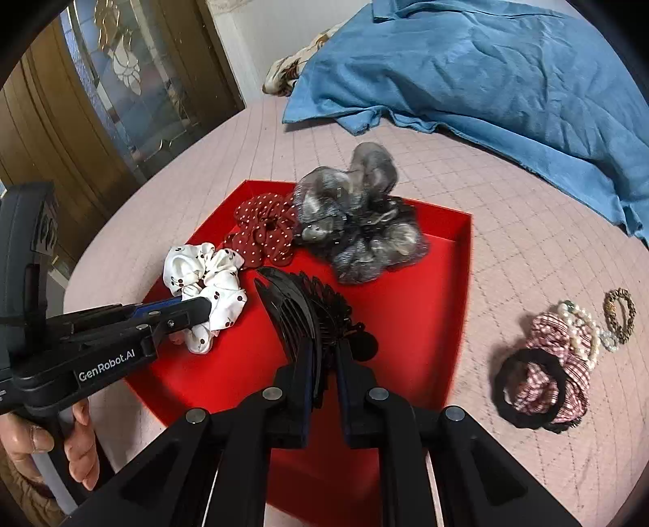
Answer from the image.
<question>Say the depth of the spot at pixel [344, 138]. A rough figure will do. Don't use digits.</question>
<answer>Three hundred fifty-four millimetres</answer>
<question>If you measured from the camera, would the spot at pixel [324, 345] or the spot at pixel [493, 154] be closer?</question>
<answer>The spot at pixel [324, 345]</answer>
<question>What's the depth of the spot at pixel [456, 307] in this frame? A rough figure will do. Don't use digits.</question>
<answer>One hundred fifty-two millimetres</answer>
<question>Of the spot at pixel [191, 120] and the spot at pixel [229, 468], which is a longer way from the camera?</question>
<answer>The spot at pixel [191, 120]</answer>
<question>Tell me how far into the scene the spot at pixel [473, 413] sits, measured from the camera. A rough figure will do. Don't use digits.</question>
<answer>One hundred twenty-two millimetres</answer>
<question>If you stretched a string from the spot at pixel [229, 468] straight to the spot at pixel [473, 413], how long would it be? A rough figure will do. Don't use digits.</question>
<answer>One hundred fifty millimetres</answer>
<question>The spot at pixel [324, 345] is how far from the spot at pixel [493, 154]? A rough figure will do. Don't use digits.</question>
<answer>Three hundred eighty-eight millimetres</answer>
